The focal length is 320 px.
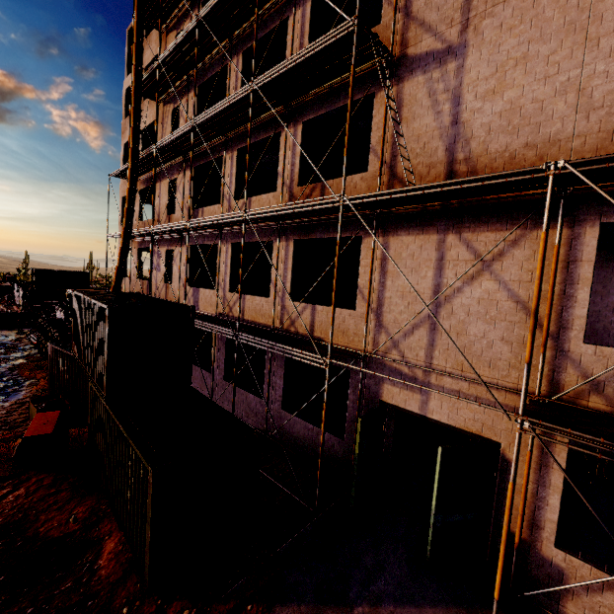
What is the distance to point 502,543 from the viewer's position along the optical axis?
521cm

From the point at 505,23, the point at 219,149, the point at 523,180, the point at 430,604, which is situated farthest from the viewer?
the point at 219,149

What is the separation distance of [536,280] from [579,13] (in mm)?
5343

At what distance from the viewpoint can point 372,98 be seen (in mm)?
9161

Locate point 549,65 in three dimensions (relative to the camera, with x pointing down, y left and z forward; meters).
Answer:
(-4.71, -4.73, 6.13)

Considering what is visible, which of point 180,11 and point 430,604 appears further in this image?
point 180,11

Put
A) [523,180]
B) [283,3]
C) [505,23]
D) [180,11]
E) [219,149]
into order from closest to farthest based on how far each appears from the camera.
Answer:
[523,180] → [505,23] → [283,3] → [219,149] → [180,11]

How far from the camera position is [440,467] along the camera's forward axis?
21.7 ft

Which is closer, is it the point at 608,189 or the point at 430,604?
the point at 608,189

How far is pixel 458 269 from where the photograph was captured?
7.33m

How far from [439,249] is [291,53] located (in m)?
8.83

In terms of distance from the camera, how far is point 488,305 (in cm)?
691

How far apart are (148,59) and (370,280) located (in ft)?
75.7

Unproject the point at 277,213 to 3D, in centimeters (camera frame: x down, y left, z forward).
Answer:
(-270, 84, 910)

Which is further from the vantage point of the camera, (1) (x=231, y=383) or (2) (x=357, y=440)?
(1) (x=231, y=383)

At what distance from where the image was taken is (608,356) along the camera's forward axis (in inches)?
220

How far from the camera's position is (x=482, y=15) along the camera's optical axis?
273 inches

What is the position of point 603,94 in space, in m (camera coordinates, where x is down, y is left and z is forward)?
(-3.80, -5.28, 5.60)

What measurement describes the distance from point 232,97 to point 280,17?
13.1 ft

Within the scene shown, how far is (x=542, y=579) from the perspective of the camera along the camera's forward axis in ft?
20.6

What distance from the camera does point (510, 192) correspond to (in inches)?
247

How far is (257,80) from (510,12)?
22.0ft

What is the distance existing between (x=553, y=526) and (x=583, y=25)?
946cm
